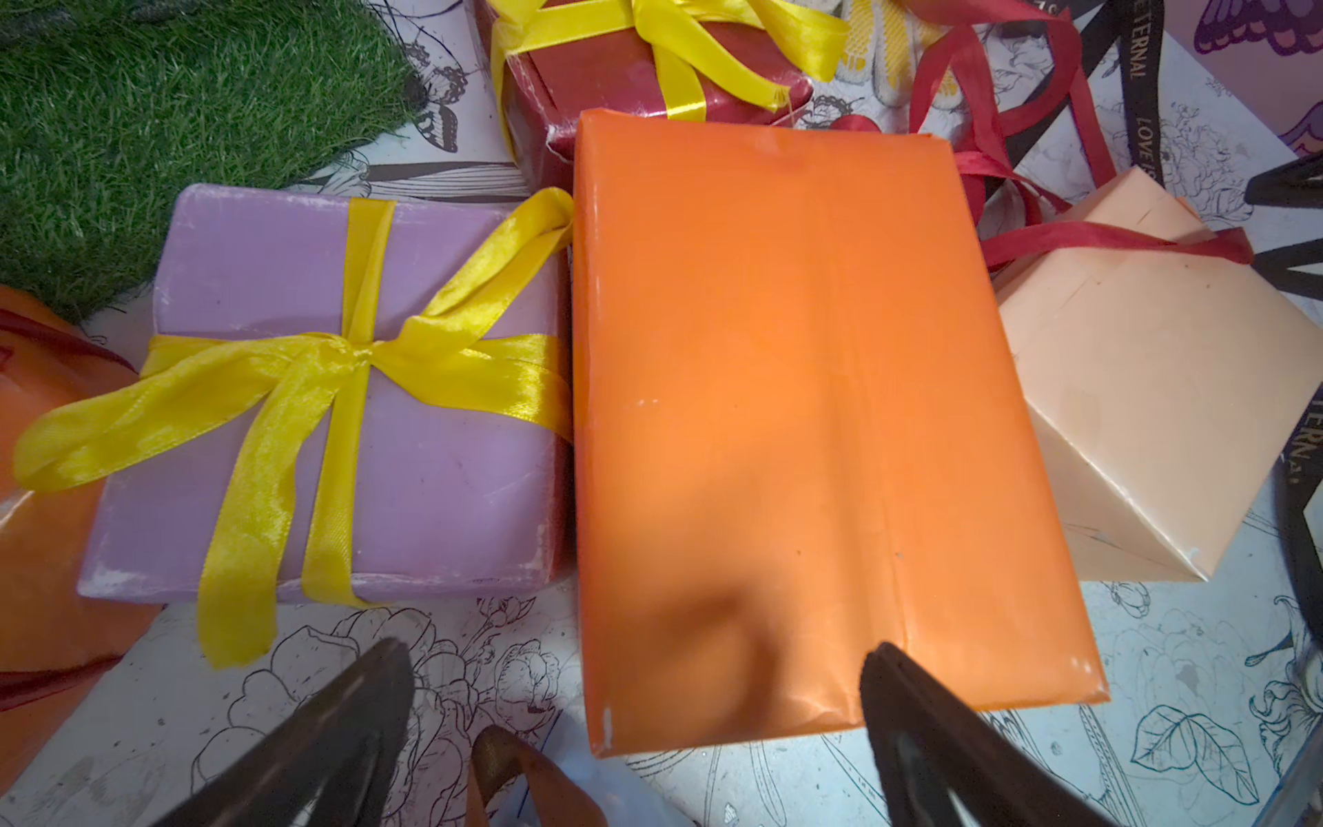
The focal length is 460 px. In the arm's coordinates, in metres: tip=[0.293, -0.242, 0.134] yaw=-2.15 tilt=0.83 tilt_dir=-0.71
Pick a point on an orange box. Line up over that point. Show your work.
Orange box: pixel (815, 495)
Where the gripper would land: (631, 656)
Gap right in the image ~ 0.049 m
Gap up in the image ~ 0.036 m
Image right, in the arm's axes = (cos(yaw), sin(yaw)) = (cos(-2.15), sin(-2.15)) = (-0.547, -0.837)
Image up, in the arm's axes = (-sin(yaw), cos(yaw)) = (0.837, -0.547)
Move = gap right * image right + gap up * image up = 0.049 * (-0.547, -0.837) + 0.036 * (0.837, -0.547) = (0.003, -0.061) m
New position = tip + move = (0.293, -0.242) + (0.003, -0.061) = (0.296, -0.303) m
Length of the move = sqrt(0.003**2 + (-0.061)**2) = 0.061 m
Lined up before moving (within 0.02 m)? 0.061 >= 0.02, so no
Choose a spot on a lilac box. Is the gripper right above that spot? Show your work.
Lilac box: pixel (462, 475)
Where the gripper would land: (631, 656)
Gap right in the image ~ -0.050 m
Gap up in the image ~ 0.046 m
Image right, in the arm's axes = (cos(yaw), sin(yaw)) = (cos(-2.15), sin(-2.15)) = (-0.547, -0.837)
Image up, in the arm's axes = (-sin(yaw), cos(yaw)) = (0.837, -0.547)
Move = gap right * image right + gap up * image up = -0.050 * (-0.547, -0.837) + 0.046 * (0.837, -0.547) = (0.066, 0.017) m
New position = tip + move = (0.293, -0.242) + (0.066, 0.017) = (0.359, -0.225) m
Length of the move = sqrt(0.066**2 + 0.017**2) = 0.068 m
Lined up (within 0.02 m)? 0.068 >= 0.02, so no
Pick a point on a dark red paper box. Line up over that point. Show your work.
Dark red paper box: pixel (599, 73)
Where the gripper would land: (631, 656)
Gap right in the image ~ -0.011 m
Gap up in the image ~ 0.210 m
Image right, in the arm's axes = (cos(yaw), sin(yaw)) = (cos(-2.15), sin(-2.15)) = (-0.547, -0.837)
Image up, in the arm's axes = (-sin(yaw), cos(yaw)) = (0.837, -0.547)
Move = gap right * image right + gap up * image up = -0.011 * (-0.547, -0.837) + 0.210 * (0.837, -0.547) = (0.182, -0.106) m
New position = tip + move = (0.293, -0.242) + (0.182, -0.106) = (0.475, -0.348) m
Length of the move = sqrt(0.182**2 + (-0.106)**2) = 0.211 m
Lined up before moving (within 0.02 m)? 0.211 >= 0.02, so no
